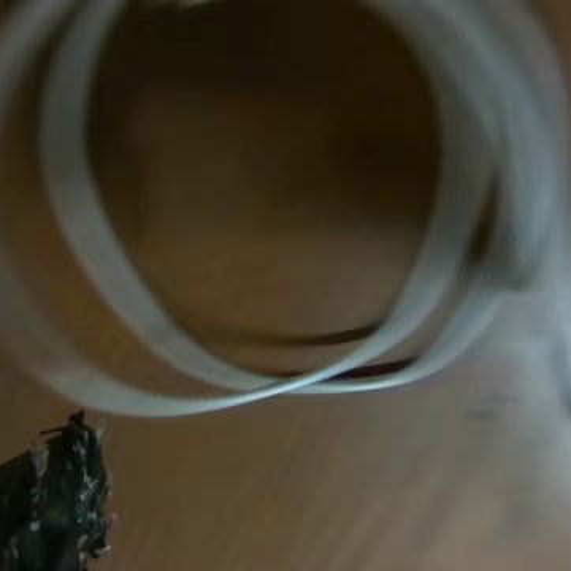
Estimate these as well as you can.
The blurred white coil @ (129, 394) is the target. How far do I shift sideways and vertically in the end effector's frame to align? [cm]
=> Left: 6.6 cm, then down: 2.4 cm
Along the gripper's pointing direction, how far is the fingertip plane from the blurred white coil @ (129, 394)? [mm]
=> 55 mm
